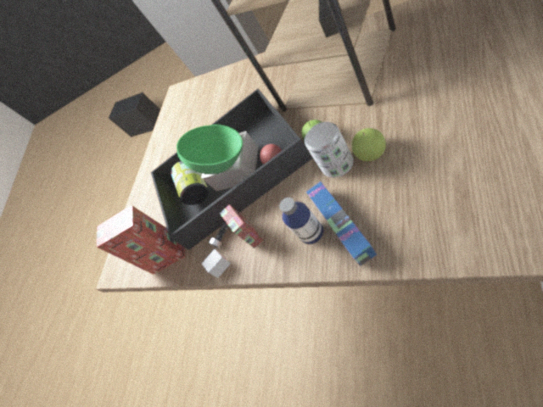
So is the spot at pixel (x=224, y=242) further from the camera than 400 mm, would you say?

yes

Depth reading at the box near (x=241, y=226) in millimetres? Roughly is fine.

760

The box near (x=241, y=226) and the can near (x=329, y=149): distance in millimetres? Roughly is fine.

239

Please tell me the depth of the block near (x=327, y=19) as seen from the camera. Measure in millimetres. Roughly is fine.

787

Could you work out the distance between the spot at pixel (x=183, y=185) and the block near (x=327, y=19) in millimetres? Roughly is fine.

508

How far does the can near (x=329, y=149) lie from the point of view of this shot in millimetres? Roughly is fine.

733

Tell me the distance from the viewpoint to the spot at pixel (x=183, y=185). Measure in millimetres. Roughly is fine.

927

